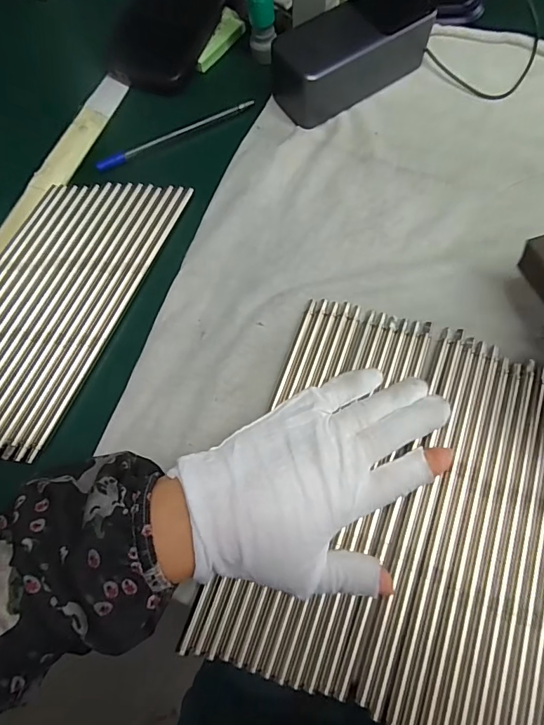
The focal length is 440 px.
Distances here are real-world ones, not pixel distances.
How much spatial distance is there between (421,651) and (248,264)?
263 millimetres

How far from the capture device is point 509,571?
0.25 meters

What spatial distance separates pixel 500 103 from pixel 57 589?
46.1 cm

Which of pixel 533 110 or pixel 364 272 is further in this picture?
pixel 533 110

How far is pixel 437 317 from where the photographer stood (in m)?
0.30

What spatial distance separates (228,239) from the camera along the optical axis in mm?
328

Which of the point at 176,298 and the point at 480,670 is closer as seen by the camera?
the point at 480,670

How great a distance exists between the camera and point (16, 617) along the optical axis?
203 millimetres

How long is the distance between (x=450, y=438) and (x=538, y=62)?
0.35 metres

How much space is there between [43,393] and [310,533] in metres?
0.20

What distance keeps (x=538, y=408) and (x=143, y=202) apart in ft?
1.05

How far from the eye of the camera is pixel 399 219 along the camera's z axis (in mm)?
330

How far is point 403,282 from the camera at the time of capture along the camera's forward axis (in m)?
0.31

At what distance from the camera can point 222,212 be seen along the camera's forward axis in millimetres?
335

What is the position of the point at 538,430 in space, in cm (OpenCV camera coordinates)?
(16.8, 4.3, 27.3)

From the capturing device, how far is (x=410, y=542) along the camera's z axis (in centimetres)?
25.7

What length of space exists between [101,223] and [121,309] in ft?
0.26

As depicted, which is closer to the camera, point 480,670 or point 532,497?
point 480,670

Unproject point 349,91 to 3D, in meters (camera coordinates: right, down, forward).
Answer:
(0.065, -0.228, 0.361)

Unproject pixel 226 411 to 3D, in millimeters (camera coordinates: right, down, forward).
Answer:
(-30, 32, 292)

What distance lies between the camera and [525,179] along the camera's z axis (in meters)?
0.34

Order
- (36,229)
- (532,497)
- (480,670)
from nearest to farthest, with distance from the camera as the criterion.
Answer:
(480,670) → (532,497) → (36,229)

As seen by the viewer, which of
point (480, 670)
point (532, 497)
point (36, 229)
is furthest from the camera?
point (36, 229)
